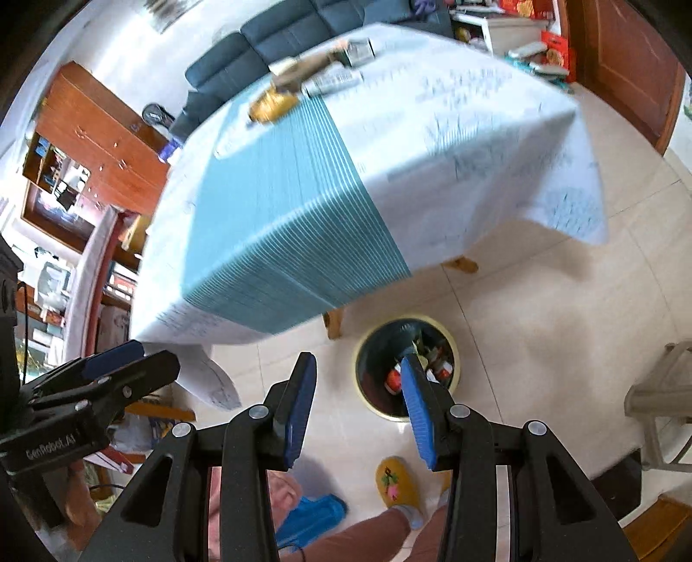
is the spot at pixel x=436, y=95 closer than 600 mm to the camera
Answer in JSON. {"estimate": true}
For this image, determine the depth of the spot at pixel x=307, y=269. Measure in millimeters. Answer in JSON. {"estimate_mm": 291}
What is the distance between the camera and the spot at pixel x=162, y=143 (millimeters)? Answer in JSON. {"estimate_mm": 2043}
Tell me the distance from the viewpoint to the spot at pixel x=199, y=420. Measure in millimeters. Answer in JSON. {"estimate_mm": 1165}
